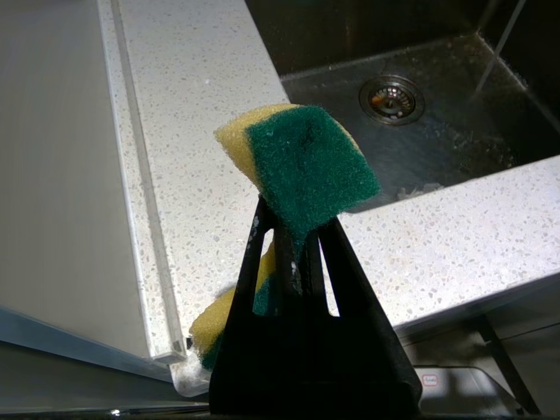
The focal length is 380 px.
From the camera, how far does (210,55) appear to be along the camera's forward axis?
0.410 m

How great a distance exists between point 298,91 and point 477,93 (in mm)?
318

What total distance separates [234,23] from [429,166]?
1.240 feet

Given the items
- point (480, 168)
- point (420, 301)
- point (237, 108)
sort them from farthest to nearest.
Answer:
point (480, 168), point (237, 108), point (420, 301)

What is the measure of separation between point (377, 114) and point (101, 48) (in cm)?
46.4

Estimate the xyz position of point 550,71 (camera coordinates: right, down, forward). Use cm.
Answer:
(44.1, -22.7, 64.2)

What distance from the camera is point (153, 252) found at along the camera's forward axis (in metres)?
0.272

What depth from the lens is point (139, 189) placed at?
284 millimetres

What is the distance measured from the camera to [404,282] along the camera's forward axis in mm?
305

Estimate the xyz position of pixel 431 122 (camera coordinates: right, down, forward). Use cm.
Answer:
(25.8, -15.1, 66.3)

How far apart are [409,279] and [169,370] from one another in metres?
0.196

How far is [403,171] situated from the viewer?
62.0cm

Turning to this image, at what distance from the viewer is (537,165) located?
0.359 metres

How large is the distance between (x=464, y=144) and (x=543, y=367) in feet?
2.012

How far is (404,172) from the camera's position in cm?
61.9

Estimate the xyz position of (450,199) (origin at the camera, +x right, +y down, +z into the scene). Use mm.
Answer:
(149, -9, 340)

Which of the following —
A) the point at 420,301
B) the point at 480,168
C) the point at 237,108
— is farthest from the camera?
the point at 480,168

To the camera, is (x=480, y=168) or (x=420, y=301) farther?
(x=480, y=168)

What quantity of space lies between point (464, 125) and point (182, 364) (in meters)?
0.608

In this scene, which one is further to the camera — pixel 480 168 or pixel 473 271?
pixel 480 168

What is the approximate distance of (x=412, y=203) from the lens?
0.337 meters

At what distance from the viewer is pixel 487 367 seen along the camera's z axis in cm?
105.8
